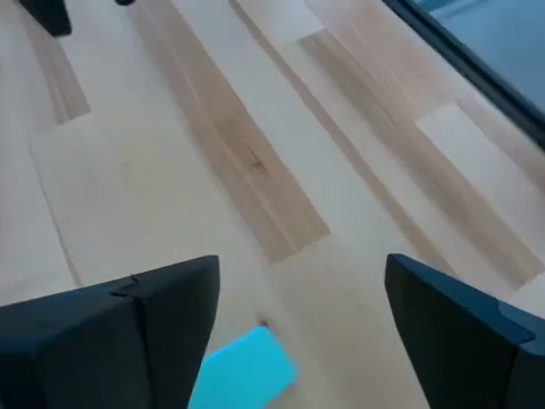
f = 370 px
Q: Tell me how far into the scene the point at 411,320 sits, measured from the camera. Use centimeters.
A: 9.0 centimeters
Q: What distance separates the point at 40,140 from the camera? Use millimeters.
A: 232 millimeters
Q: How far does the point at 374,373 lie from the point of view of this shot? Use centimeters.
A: 17.1 centimeters
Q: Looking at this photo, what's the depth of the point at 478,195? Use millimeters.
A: 211 millimeters
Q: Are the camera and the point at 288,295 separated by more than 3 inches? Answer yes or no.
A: yes
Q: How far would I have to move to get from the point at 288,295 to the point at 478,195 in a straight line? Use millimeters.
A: 123 millimeters
